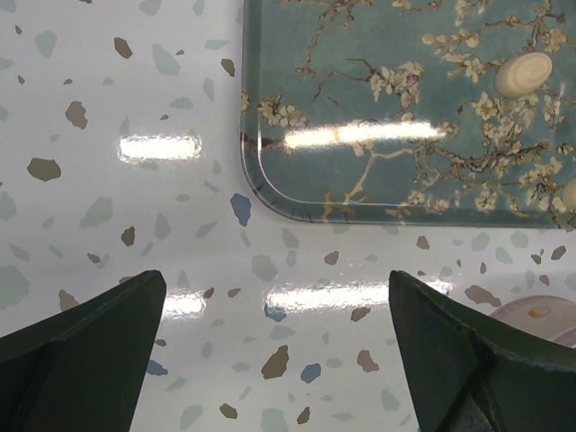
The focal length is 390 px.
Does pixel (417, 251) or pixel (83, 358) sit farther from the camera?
Pixel (417, 251).
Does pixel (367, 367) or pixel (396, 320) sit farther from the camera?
Pixel (367, 367).
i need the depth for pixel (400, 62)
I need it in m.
0.256 metres.
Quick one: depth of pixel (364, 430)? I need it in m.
0.278 metres.
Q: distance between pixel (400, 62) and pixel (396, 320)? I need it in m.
0.186 metres.
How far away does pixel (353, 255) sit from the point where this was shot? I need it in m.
0.268 metres.
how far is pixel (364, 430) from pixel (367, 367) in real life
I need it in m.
0.047 metres.
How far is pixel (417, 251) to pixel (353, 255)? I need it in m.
0.047 metres.
